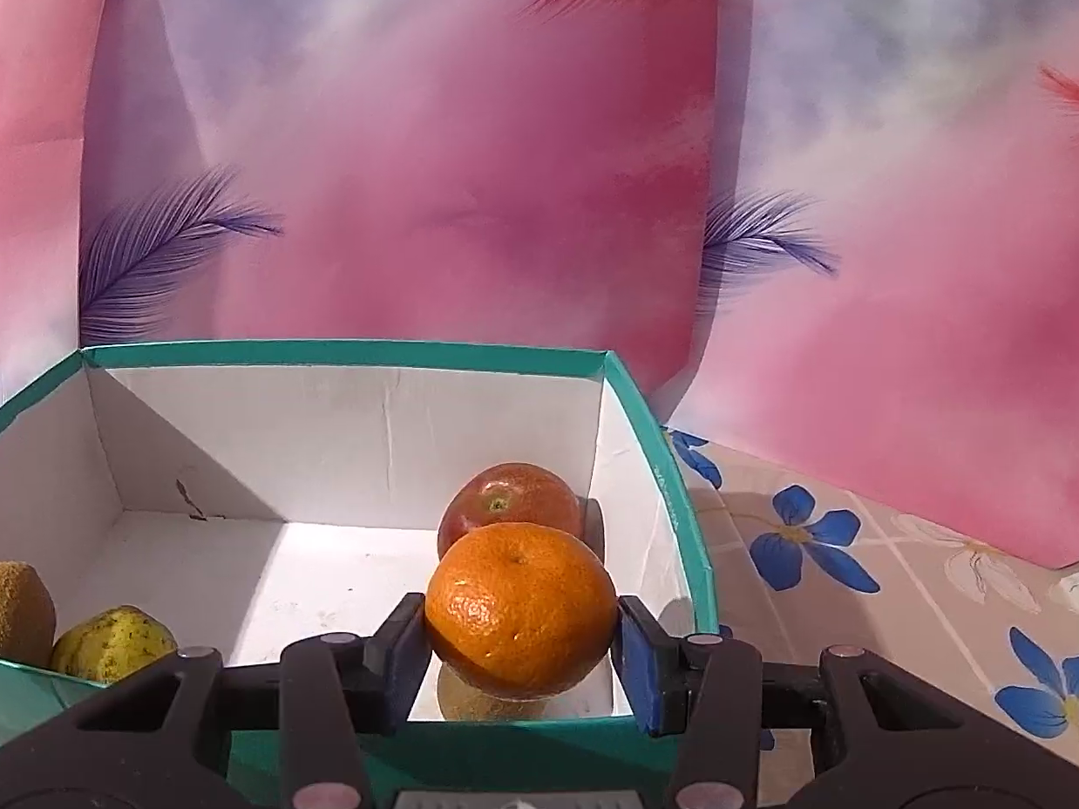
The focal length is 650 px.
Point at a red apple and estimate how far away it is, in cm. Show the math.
Location: (510, 498)
Opposite edges: (444, 515), (576, 495)
Size in pixels = sqrt((576 - 444)**2 + (515 - 495)**2) = 134 px
Actual size ~ 6.2 cm
Distance from the camera = focal length * actual size / size in pixels = 650 * 6.2 / 134 = 30.1 cm
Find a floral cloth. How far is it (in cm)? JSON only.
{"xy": [946, 607], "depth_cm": 30.7}
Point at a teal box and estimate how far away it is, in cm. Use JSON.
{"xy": [669, 479], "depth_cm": 21.1}
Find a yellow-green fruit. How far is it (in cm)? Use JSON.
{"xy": [113, 642], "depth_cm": 19.1}
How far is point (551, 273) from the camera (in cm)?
39.7
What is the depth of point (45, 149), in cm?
28.5
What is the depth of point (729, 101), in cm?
36.0
